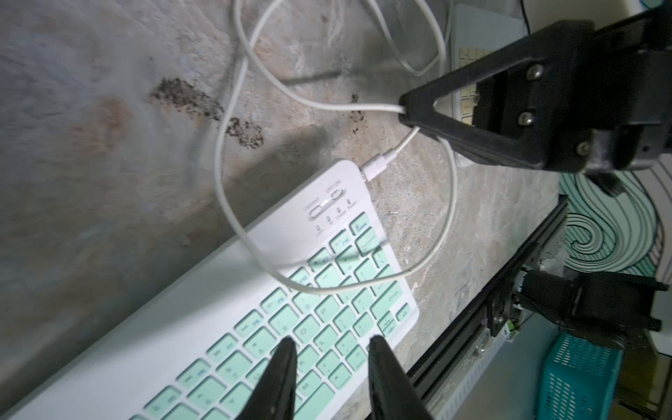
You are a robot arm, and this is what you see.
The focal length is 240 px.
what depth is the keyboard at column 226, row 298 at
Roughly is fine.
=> 0.13 metres or so.
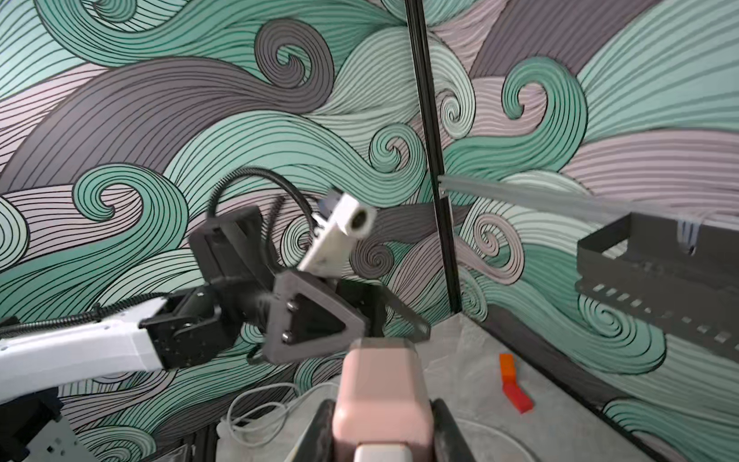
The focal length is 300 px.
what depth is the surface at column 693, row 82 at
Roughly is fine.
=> 0.36 metres or so.
